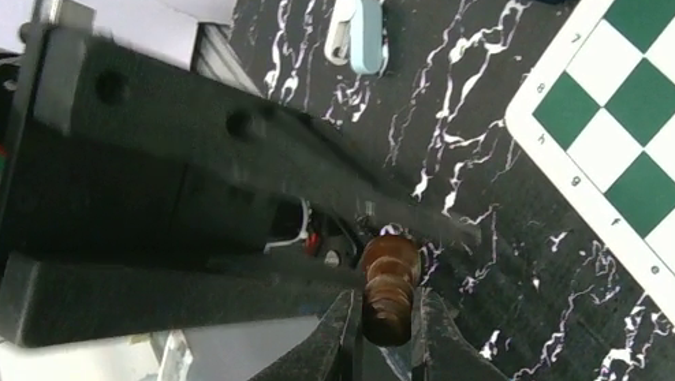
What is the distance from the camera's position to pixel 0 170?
5.69 inches

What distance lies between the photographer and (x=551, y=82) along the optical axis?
369 mm

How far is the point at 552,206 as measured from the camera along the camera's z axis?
37.1 centimetres

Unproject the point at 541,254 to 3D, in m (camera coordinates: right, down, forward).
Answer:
(0.136, 0.043, 0.380)

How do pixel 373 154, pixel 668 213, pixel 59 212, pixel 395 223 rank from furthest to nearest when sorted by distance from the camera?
pixel 373 154
pixel 668 213
pixel 395 223
pixel 59 212

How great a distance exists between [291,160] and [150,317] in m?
0.06

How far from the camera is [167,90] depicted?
0.15 metres

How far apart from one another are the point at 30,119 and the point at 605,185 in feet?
0.99

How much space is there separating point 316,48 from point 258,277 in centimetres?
45.4

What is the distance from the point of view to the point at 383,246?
0.563 ft

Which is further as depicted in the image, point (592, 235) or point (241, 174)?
point (592, 235)

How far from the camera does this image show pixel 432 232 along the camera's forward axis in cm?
17.8

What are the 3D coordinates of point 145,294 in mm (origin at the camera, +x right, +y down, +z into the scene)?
(-48, 27, 157)

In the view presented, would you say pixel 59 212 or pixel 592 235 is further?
pixel 592 235

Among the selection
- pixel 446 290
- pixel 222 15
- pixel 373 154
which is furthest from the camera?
pixel 222 15

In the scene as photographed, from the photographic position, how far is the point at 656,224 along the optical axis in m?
0.31

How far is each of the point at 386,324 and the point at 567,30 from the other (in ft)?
0.94

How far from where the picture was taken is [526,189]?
0.39m

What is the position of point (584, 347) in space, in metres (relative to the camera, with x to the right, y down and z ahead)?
(0.157, 0.100, 0.354)

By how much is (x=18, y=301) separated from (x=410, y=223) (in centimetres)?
10.0

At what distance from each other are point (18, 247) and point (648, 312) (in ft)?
1.02

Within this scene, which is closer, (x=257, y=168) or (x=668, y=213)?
(x=257, y=168)

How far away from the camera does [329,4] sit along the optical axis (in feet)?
1.88
